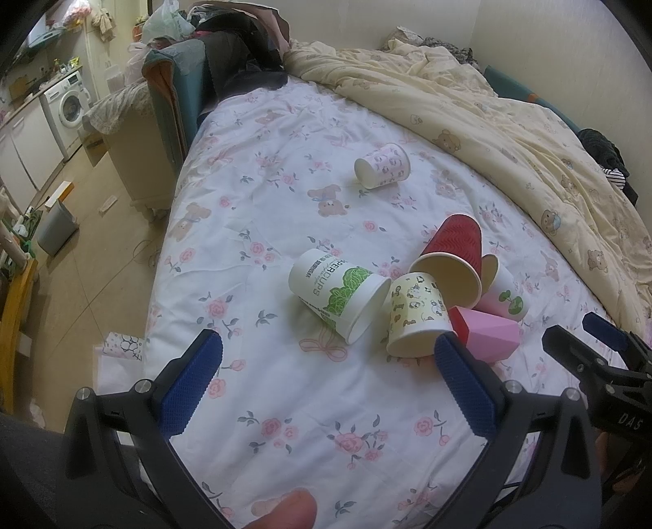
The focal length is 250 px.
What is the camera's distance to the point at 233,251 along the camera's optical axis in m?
0.277

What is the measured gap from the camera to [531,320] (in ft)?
0.895

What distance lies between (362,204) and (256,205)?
15.4 cm

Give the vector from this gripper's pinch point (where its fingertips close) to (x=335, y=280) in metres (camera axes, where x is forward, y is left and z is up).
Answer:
(0.086, -0.007, 0.019)

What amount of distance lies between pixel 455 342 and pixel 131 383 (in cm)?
66.1

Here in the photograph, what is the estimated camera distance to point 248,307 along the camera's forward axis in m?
0.246

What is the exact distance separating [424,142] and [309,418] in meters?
0.577

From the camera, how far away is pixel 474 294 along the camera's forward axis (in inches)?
9.11

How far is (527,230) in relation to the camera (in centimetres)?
37.4

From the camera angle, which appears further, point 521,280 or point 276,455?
point 521,280

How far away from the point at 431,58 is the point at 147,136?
1264 millimetres

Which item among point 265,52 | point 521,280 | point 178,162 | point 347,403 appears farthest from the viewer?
point 265,52

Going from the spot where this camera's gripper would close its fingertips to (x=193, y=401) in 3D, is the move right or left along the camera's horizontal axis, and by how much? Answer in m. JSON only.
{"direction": "left", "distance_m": 0.051}

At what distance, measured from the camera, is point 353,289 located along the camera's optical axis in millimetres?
208

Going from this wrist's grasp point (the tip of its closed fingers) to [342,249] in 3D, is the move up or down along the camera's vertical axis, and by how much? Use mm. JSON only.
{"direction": "up", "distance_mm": 50}

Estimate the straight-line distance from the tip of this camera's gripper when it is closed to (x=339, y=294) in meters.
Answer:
0.080

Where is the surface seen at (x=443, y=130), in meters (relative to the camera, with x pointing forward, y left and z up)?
(0.464, -0.259, 0.295)

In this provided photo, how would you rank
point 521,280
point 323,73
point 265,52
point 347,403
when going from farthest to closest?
point 265,52, point 323,73, point 521,280, point 347,403

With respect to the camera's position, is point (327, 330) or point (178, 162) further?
point (178, 162)

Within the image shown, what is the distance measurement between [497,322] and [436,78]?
1.077m

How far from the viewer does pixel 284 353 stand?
0.225 meters

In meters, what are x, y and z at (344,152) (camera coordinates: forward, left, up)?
(0.438, -0.033, 0.204)

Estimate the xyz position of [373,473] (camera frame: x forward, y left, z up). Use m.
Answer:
(0.162, -0.041, -0.189)

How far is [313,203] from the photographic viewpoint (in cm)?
35.0

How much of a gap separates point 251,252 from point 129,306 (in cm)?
72.9

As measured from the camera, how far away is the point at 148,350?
0.633 ft

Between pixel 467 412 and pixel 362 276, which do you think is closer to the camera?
pixel 467 412
